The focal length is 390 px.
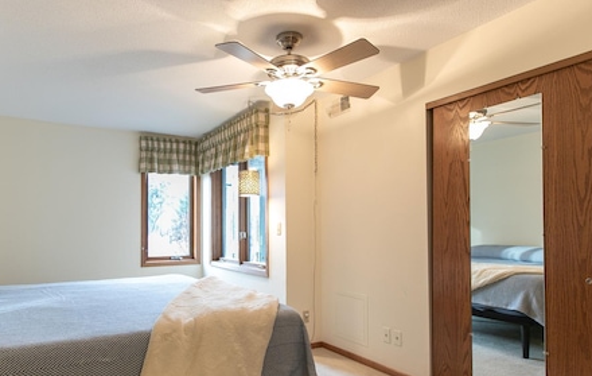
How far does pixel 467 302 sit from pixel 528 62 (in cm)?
142

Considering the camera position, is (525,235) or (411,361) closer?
(525,235)

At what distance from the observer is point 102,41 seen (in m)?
2.34

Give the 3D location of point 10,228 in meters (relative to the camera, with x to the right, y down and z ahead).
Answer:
(-3.00, 0.42, 3.73)

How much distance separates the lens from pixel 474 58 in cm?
257

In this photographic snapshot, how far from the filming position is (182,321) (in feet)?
5.21

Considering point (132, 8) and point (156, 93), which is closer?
point (132, 8)

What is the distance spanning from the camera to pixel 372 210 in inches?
123

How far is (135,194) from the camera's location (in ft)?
14.7

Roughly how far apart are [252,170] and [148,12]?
2005 millimetres

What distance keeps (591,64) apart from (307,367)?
6.62 feet

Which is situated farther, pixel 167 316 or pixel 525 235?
pixel 525 235

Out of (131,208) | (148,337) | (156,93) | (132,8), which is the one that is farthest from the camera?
(131,208)

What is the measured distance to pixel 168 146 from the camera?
4.65 metres

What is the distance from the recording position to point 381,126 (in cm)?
311

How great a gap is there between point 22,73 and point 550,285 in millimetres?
3712

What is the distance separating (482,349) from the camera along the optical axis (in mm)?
2404

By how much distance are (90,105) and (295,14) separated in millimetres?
2362

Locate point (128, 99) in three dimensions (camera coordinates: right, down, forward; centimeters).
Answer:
(-151, -79, 339)

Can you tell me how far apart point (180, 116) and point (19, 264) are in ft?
7.59

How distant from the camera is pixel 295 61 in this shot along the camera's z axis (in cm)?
225

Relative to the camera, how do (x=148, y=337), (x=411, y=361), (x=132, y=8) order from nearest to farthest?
(x=148, y=337) < (x=132, y=8) < (x=411, y=361)

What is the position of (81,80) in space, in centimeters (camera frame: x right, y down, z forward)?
(-168, -84, 293)
